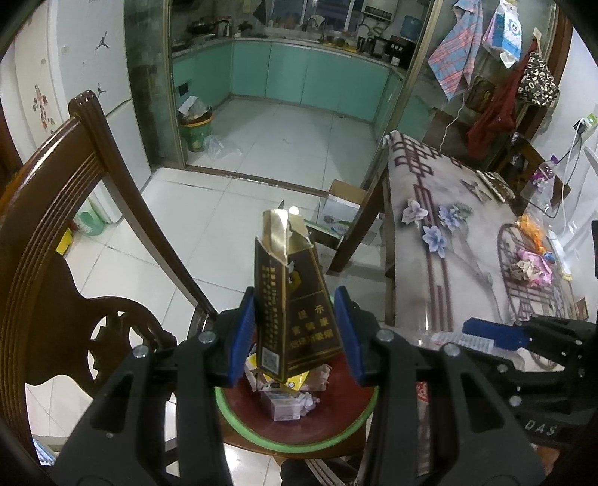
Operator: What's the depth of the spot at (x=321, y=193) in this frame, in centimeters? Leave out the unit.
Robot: 145.3
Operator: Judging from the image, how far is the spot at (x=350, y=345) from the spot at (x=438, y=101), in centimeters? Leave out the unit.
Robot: 120.7
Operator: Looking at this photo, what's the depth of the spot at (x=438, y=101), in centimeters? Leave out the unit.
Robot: 82.3
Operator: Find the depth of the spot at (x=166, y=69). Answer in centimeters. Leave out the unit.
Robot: 86.9
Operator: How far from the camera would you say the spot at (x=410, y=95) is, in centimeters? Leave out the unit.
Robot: 83.1
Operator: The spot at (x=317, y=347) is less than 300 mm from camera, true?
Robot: Yes
